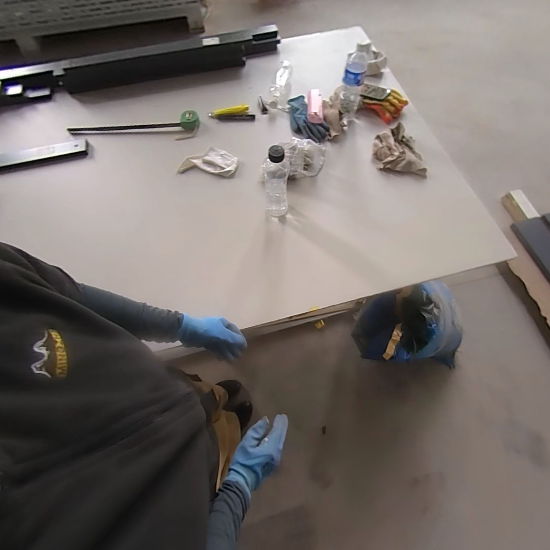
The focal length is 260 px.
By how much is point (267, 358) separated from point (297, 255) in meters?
0.861

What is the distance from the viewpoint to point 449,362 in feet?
4.626

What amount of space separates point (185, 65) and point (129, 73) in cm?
23.8

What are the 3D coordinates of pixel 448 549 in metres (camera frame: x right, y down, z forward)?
(0.743, 1.177, 1.105)

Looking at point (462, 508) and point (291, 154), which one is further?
point (462, 508)

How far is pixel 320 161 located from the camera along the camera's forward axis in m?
0.877

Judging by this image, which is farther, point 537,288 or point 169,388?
point 537,288

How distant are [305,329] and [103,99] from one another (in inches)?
55.83

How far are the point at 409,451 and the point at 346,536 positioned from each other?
0.464 meters

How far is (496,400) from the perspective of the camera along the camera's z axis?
4.312ft

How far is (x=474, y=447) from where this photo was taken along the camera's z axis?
126.1cm

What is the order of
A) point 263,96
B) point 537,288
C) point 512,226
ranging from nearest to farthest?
point 263,96 → point 537,288 → point 512,226

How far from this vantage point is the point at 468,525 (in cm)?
114.2

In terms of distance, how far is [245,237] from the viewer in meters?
0.796

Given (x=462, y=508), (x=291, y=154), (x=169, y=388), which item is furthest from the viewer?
(x=462, y=508)

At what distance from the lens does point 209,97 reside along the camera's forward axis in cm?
108.2

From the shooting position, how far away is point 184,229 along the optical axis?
2.778 ft

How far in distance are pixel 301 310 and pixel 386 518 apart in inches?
47.04

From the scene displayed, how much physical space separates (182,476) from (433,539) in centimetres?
150.1

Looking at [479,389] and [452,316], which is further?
[479,389]

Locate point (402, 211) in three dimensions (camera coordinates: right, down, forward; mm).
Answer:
(401, -200, 808)

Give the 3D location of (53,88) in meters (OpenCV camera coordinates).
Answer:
(-0.917, -0.771, 1.066)

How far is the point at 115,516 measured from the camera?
191 millimetres
